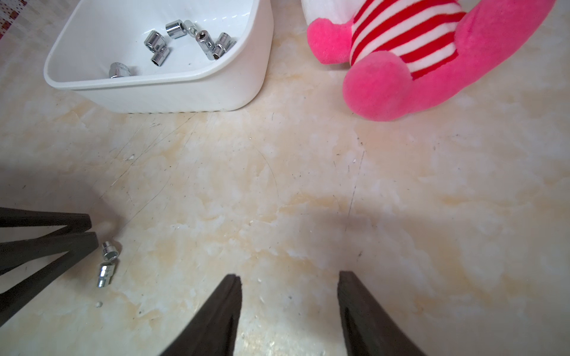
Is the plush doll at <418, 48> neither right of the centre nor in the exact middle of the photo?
no

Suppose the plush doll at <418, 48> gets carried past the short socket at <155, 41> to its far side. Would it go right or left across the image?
left

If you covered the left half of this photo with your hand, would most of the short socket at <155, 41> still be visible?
no

